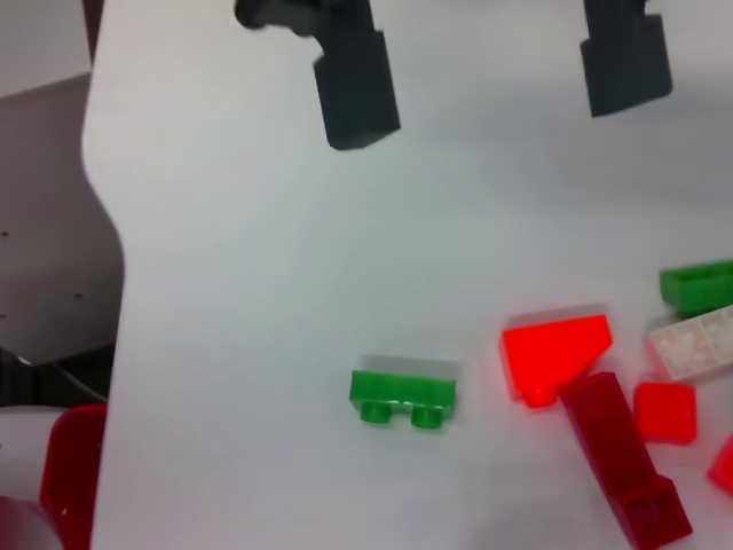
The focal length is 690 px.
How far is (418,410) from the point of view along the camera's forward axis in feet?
0.693

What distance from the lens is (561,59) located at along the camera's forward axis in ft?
0.863

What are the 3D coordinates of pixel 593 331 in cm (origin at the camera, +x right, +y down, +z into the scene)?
(6.8, 1.6, 21.4)

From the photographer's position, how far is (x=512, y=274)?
23.4cm

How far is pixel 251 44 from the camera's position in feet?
0.922

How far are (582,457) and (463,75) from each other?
0.477 ft

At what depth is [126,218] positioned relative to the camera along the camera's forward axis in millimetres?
256

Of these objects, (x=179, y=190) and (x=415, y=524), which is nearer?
(x=415, y=524)

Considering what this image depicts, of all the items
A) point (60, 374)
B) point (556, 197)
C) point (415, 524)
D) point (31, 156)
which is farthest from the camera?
point (60, 374)

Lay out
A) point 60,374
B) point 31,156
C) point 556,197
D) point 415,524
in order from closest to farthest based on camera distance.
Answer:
point 415,524
point 556,197
point 31,156
point 60,374

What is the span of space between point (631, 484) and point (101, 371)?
3.073ft

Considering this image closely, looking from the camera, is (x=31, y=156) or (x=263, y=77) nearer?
(x=263, y=77)

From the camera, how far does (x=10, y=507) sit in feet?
1.924

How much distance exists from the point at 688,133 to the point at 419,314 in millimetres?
115

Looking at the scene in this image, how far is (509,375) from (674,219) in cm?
8.0

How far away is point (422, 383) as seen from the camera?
0.693 feet

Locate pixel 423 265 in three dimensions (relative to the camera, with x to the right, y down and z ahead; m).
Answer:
(0.017, -0.005, 0.238)

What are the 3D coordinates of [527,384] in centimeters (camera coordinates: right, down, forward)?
(4.6, 3.2, 21.0)

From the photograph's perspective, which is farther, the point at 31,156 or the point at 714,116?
the point at 31,156

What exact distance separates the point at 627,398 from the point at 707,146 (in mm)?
96

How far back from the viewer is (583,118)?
0.253m

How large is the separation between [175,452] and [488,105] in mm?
164

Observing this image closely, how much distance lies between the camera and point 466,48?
26.9 centimetres
